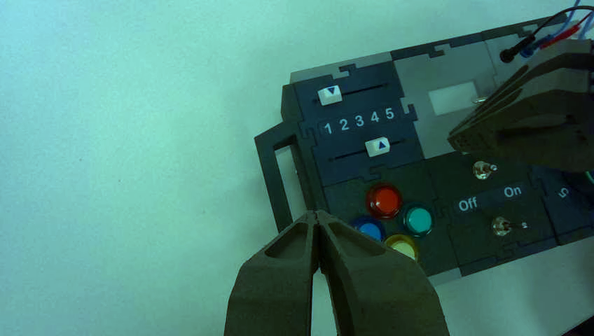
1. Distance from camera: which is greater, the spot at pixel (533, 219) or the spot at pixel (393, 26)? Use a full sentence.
Between the spot at pixel (393, 26) and the spot at pixel (533, 219), the one that lies farther from the camera is the spot at pixel (393, 26).
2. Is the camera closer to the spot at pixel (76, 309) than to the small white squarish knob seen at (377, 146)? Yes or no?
no
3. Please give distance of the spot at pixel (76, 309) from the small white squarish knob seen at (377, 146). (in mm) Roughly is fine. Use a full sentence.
The distance separating the spot at pixel (76, 309) and the small white squarish knob seen at (377, 146) is roughly 349 mm.
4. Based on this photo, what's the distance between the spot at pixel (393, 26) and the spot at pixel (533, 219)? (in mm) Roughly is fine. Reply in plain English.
Straight-line distance, the spot at pixel (393, 26) to the spot at pixel (533, 219): 275 mm.
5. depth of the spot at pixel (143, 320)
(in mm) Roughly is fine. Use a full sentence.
From the lens, the spot at pixel (143, 320) is about 319 mm away.
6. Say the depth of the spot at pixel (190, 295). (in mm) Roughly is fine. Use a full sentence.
The spot at pixel (190, 295) is at a depth of 326 mm.
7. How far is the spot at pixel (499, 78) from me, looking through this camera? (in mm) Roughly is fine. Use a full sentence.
The z-distance from the camera to the spot at pixel (499, 78) is 299 mm.
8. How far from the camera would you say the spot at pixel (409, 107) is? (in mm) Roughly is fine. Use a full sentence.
The depth of the spot at pixel (409, 107) is 286 mm.
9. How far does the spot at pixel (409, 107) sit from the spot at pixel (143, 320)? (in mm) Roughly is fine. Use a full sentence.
Measured point to point, the spot at pixel (143, 320) and the spot at pixel (409, 107) are 348 mm apart.
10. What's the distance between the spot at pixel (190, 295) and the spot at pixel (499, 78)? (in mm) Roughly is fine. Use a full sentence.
The direct distance between the spot at pixel (190, 295) and the spot at pixel (499, 78) works out to 389 mm.
